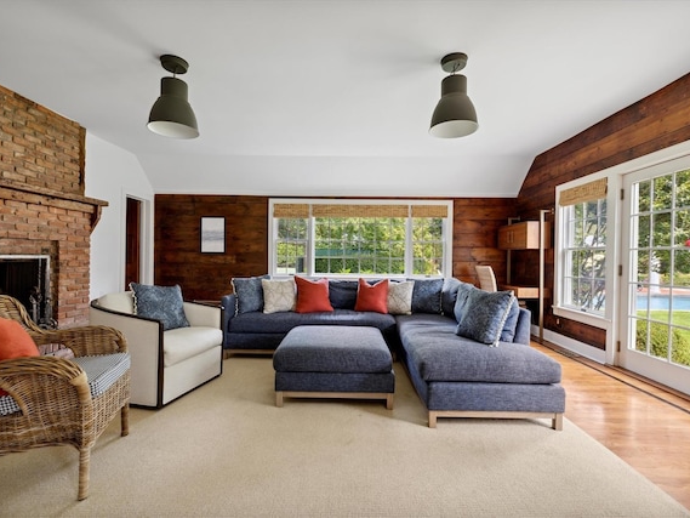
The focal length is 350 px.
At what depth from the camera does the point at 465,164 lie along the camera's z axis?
492 cm

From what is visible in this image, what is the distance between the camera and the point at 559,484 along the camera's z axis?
165 cm

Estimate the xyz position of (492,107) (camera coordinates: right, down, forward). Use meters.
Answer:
(1.37, -1.40, 3.18)

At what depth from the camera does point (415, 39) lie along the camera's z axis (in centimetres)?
217

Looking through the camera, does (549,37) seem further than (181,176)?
No

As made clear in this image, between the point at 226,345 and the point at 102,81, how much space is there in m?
2.60

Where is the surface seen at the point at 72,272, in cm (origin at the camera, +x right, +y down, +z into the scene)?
(-293, 14, 376)

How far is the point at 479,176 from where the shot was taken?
510 centimetres

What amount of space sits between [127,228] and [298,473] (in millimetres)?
5375

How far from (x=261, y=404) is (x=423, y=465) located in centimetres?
125

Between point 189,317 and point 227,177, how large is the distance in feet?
8.90

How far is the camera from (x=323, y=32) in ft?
7.00

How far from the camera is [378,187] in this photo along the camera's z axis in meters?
5.30

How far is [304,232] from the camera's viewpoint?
18.3ft

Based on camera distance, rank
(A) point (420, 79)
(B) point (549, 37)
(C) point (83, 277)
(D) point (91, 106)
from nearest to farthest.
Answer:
(B) point (549, 37), (A) point (420, 79), (D) point (91, 106), (C) point (83, 277)

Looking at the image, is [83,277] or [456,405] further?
[83,277]

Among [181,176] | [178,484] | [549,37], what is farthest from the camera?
[181,176]

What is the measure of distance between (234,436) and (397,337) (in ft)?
6.52

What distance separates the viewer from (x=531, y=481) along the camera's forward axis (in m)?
1.68

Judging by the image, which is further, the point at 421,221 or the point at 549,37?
the point at 421,221

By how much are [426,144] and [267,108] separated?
6.57 feet

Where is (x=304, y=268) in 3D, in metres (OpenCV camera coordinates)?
(-0.64, 0.16, 5.60)

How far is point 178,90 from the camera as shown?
8.08 ft
